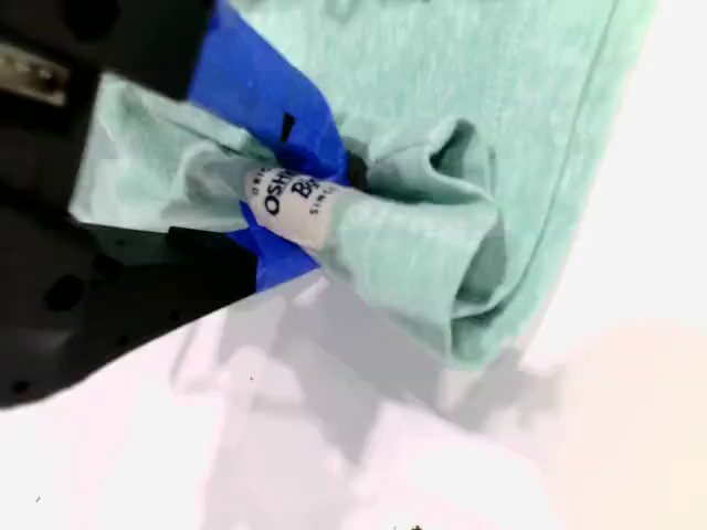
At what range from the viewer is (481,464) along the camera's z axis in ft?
0.336

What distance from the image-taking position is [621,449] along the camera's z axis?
0.089m

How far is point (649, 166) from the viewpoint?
92 millimetres

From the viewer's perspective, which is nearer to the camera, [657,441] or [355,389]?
[657,441]

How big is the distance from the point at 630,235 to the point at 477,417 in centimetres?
5.2

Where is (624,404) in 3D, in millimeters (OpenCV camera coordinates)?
(45, 30, 89)

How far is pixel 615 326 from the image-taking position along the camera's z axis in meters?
0.092

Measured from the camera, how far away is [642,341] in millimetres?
89

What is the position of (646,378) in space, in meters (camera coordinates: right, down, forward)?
(0.049, 0.024, 0.088)

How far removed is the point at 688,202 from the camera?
0.088m

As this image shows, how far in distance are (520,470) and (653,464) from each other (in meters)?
0.024

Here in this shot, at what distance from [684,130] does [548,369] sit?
0.056 m

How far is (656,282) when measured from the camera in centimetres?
8.9

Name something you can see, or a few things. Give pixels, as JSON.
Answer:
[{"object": "white tag", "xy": [289, 205]}]

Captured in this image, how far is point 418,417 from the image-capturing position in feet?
0.364

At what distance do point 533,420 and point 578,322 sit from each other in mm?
24
